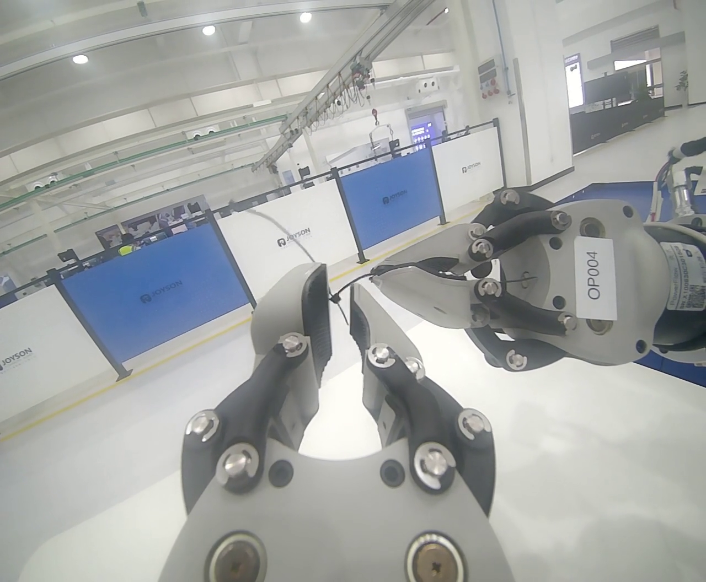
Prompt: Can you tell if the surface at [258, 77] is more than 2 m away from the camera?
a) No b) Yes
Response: b

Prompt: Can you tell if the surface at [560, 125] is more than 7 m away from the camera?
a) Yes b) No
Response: b

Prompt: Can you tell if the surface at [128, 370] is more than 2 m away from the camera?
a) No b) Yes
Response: b

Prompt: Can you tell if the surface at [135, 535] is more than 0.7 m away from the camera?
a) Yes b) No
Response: b

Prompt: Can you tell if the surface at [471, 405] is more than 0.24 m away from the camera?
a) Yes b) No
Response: a

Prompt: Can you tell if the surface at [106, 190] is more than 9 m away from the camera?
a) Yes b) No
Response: b

